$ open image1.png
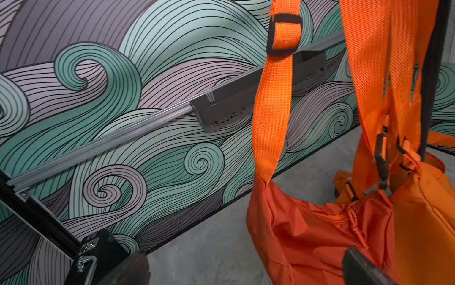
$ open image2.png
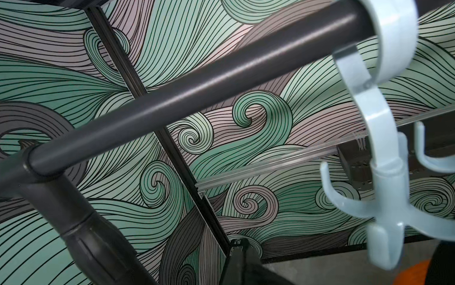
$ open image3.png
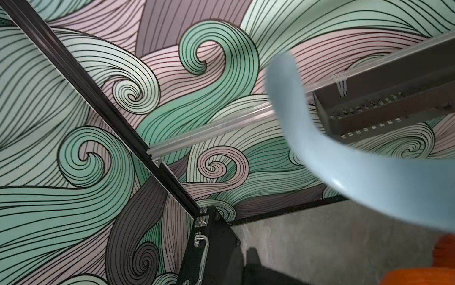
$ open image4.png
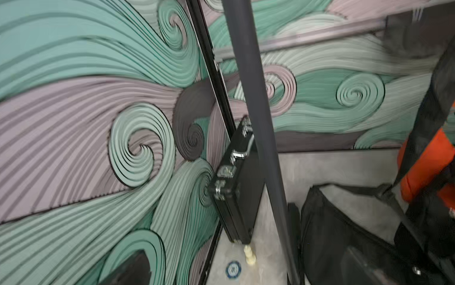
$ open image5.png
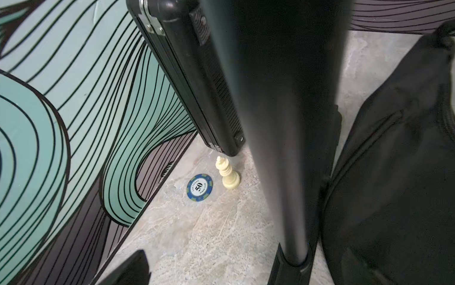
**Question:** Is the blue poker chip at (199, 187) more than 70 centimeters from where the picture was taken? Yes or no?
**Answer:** no

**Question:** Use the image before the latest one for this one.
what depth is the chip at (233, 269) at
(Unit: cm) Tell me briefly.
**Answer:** The depth is 49.9 centimeters.

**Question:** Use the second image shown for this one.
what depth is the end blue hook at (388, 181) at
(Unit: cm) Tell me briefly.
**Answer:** Looks like 10.2 centimeters.

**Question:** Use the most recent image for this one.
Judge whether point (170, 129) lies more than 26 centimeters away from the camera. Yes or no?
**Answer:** yes

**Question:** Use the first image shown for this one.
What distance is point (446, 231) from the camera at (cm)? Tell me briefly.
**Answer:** Estimated at 23.9 centimeters.

